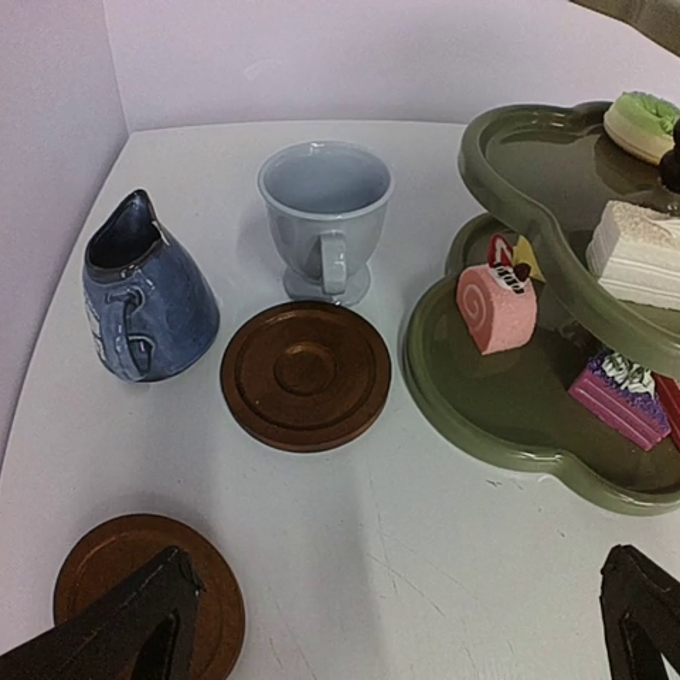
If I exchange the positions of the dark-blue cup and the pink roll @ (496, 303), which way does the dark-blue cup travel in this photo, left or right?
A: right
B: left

A: right

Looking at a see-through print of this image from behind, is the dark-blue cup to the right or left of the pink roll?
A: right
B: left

A: right

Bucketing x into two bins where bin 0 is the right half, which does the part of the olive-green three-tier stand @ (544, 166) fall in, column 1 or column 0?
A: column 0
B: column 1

A: column 0

